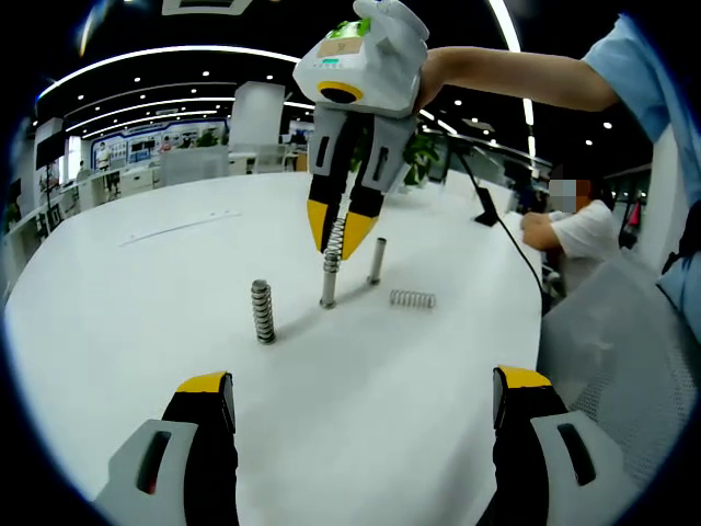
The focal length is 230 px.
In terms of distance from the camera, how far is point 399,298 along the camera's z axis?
273mm

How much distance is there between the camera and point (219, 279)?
0.247 m

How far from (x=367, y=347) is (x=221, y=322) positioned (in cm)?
14.1

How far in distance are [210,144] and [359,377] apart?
325.9 centimetres

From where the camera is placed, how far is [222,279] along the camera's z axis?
0.814 feet

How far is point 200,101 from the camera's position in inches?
147.27

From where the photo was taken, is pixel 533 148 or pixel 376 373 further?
pixel 533 148

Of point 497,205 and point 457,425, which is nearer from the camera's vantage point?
point 457,425

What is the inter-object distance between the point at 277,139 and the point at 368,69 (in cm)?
561.5

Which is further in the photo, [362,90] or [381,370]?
[381,370]

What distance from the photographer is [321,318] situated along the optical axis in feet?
0.738

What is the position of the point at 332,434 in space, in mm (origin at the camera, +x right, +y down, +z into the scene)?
(-18, 110, 123)

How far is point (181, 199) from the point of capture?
1.719 ft

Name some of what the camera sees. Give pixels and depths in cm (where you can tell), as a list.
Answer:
- loose spring (413, 299): 27.4 cm
- bare pin (378, 262): 28.4 cm
- seated person (581, 235)

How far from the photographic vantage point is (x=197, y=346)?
0.158 metres

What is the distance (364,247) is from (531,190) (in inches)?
204.39

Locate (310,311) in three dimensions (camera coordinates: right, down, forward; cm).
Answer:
(-5.1, 4.6, 23.1)

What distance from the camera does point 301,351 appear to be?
0.184 meters
